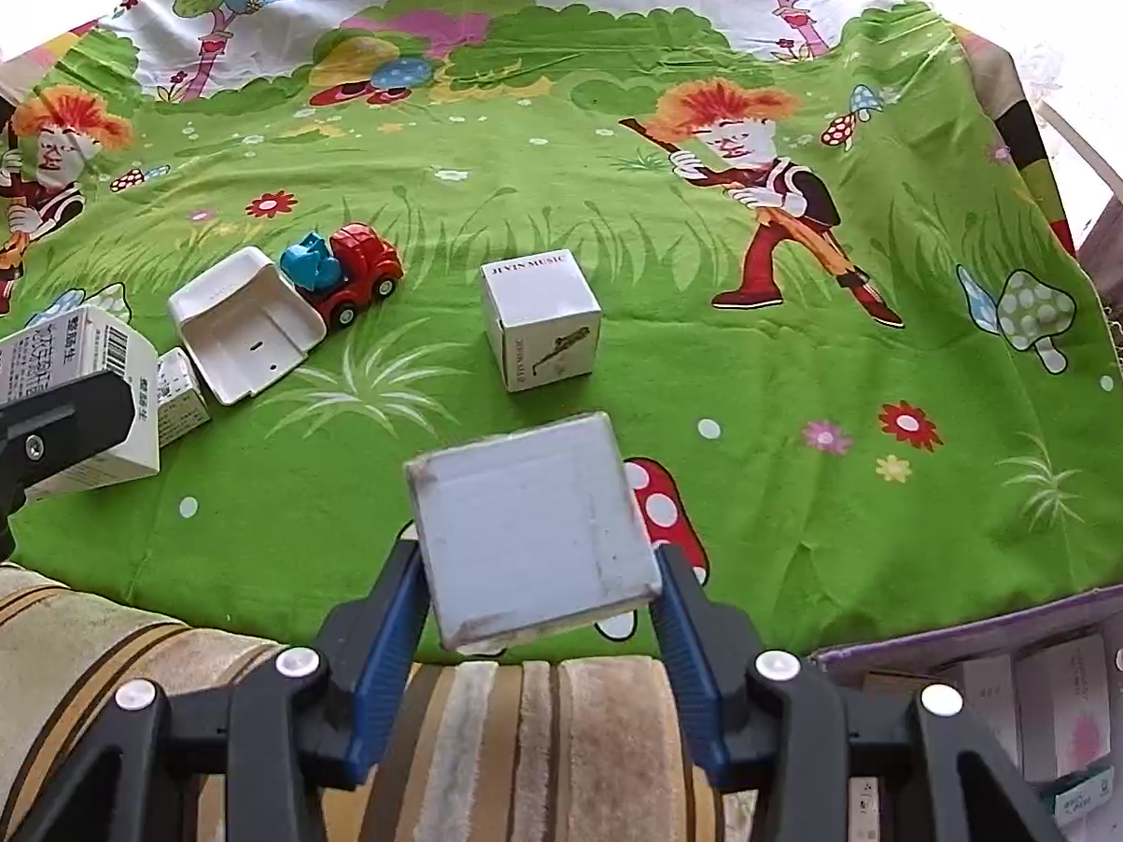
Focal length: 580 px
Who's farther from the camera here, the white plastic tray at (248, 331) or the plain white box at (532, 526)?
The white plastic tray lies farther out.
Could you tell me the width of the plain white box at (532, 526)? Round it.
Looks like 4 centimetres.
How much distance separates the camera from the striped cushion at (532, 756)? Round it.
About 12 centimetres.
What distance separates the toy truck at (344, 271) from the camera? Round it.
Around 27 centimetres.
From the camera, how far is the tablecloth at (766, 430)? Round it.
Around 24 centimetres.
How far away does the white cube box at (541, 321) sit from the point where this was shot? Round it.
That's 22 centimetres.
